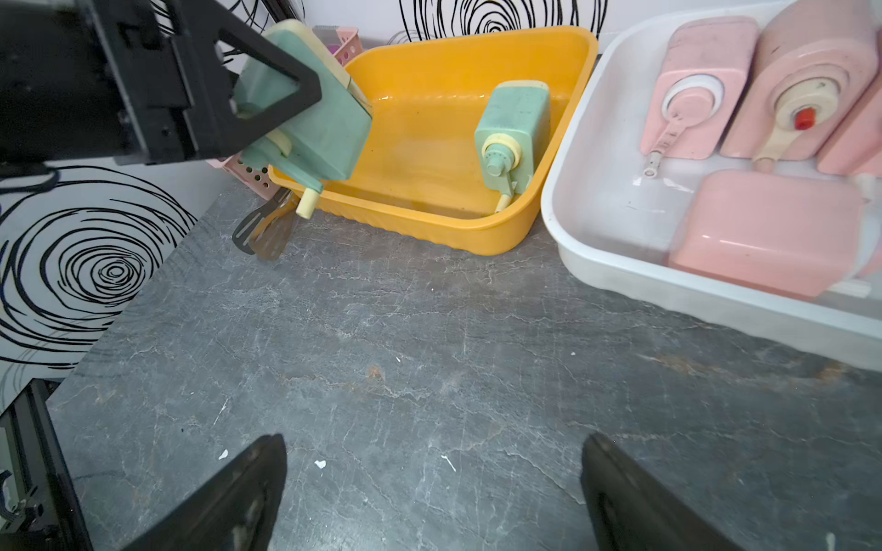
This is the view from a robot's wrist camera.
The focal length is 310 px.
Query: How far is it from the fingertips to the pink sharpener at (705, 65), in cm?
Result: About 30.1 centimetres.
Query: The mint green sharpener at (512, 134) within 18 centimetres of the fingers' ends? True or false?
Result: False
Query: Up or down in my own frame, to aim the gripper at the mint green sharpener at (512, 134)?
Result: It's up.
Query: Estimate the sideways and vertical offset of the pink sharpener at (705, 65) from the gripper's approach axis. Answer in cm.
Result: Move the gripper 19.5 centimetres right and 11.4 centimetres up.
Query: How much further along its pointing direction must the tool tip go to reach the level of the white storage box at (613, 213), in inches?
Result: 8.2 inches from the fingertips.
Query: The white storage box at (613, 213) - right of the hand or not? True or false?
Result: True
